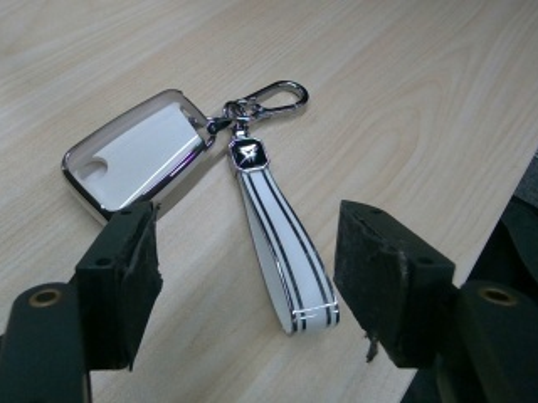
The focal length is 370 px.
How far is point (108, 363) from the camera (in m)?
0.072
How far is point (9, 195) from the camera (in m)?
0.153
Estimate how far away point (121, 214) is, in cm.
9.4
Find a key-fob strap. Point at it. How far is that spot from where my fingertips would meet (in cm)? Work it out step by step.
Where the fingertips would meet: pixel (249, 225), depth ≈ 11.4 cm
Key-fob strap: pixel (284, 252), depth ≈ 13.2 cm
Forward = object depth - fingertip depth = 13.2 - 11.4 = 1.8 cm
Right of the fingertips ≈ 1.4 cm
Down from the fingertips ≈ 1.1 cm
Straight-line distance = sqrt(forward^2 + right^2 + down^2) = sqrt(1.8^2 + 1.4^2 + 1.1^2) = 2.5 cm
